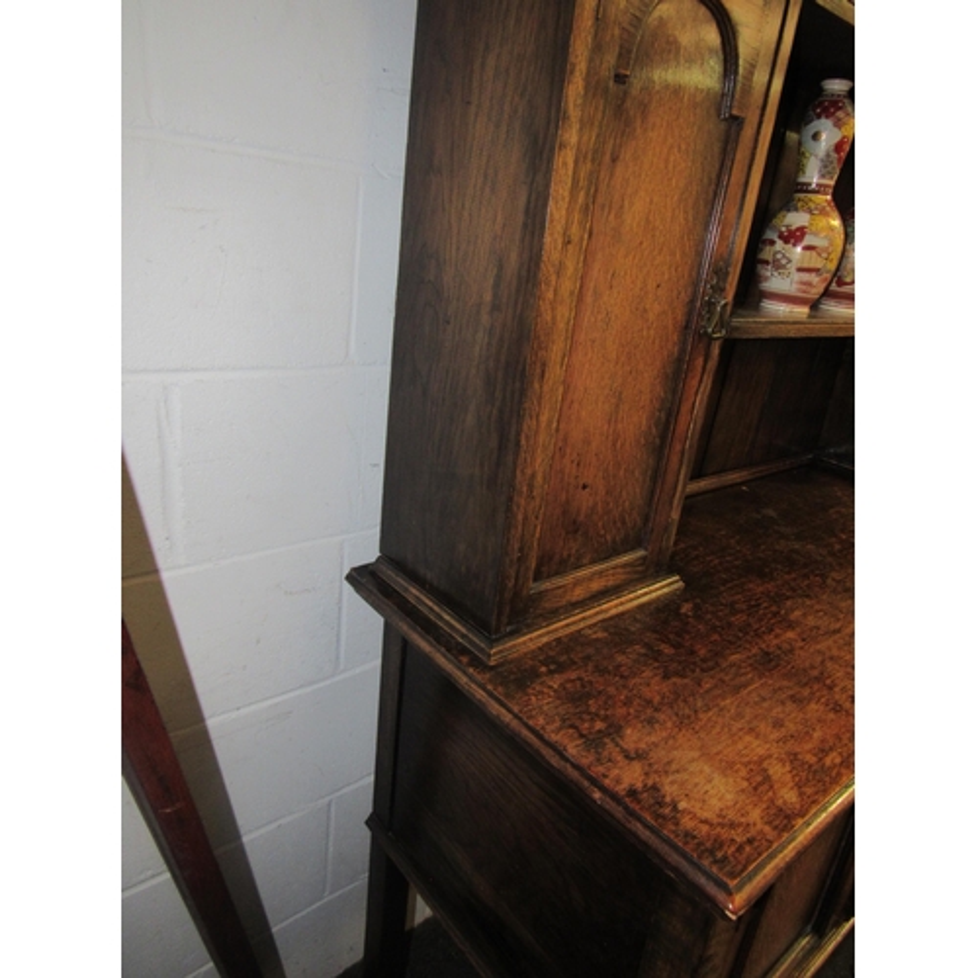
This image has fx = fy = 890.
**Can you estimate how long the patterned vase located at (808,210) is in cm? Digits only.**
25.0

